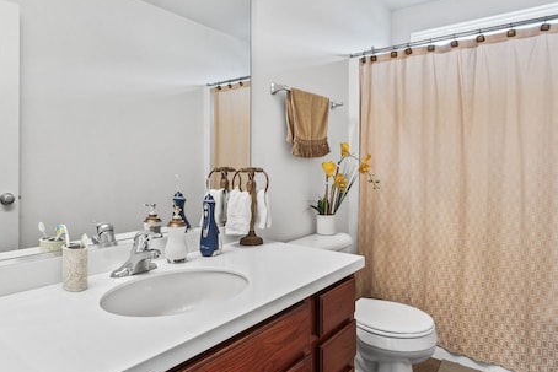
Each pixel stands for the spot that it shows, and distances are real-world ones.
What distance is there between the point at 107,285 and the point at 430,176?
190 cm

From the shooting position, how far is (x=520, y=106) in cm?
207

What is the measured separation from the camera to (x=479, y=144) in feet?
7.18

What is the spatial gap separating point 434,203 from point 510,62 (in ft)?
2.92

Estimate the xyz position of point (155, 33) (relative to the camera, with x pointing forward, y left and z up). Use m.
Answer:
(1.34, 0.45, 0.55)

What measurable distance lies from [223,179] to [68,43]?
788 millimetres

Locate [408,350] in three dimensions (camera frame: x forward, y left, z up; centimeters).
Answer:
(179, -58, -74)

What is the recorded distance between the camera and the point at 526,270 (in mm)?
2107

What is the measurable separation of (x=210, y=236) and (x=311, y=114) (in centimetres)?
96

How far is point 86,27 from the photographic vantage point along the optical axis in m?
1.14

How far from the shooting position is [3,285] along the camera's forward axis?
3.29ft

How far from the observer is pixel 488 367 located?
226 centimetres

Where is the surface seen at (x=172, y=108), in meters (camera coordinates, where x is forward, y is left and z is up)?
(1.43, 0.41, 0.30)

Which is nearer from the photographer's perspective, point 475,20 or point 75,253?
point 75,253

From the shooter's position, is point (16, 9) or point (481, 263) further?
point (481, 263)

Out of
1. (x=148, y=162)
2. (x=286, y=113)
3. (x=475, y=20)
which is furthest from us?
(x=475, y=20)

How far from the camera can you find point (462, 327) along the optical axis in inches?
90.4

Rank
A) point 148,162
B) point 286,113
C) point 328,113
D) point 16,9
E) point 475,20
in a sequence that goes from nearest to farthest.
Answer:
point 16,9, point 148,162, point 286,113, point 328,113, point 475,20

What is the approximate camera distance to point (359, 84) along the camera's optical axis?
2559 millimetres

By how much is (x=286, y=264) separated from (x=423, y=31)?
246 cm

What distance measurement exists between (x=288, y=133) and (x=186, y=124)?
0.66m

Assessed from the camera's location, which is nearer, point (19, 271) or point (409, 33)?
point (19, 271)

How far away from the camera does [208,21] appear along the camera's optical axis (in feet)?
5.04
